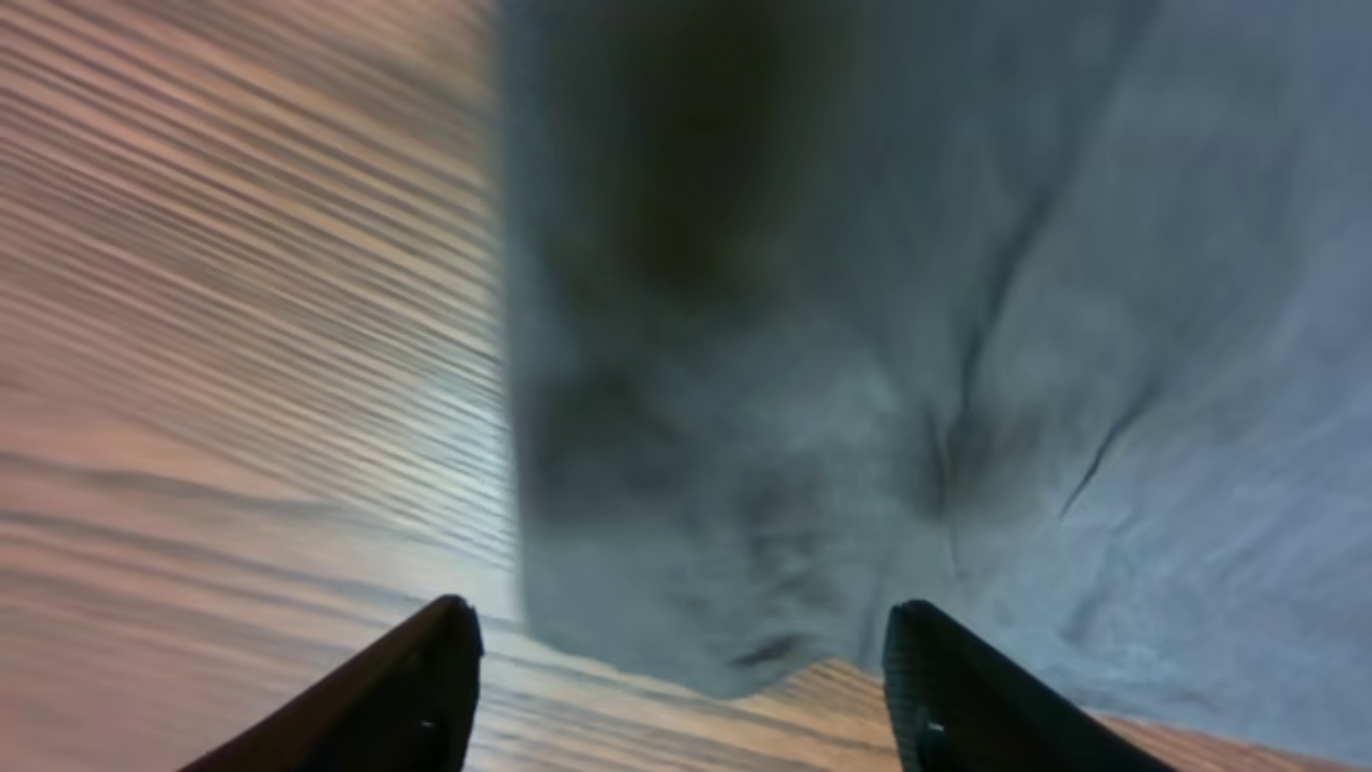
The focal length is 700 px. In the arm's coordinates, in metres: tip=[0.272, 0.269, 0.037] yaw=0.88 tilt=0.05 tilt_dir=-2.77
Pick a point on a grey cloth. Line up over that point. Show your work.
Grey cloth: at (940, 243)
Where the gripper would land: (691, 465)
Error right in the picture ≈ 0.042 m
Error up in the picture ≈ 0.045 m
Picture right, in the arm's axes = (cos(yaw), sin(yaw)) = (cos(0.88), sin(0.88)) = (0.637, 0.771)
Picture up, in the arm's axes = (-sin(yaw), cos(yaw)) = (-0.771, 0.637)
Move = error right × picture right + error up × picture up = 0.042 × (0.637, 0.771) + 0.045 × (-0.771, 0.637) = (-0.008, 0.061) m
Target = tip + move = (0.272, 0.269) + (-0.008, 0.061) = (0.264, 0.330) m
Length of the move = √((-0.008)² + 0.061²) = 0.062 m
Already lined up (within 0.02 m)? 0.062 ≥ 0.02, so no
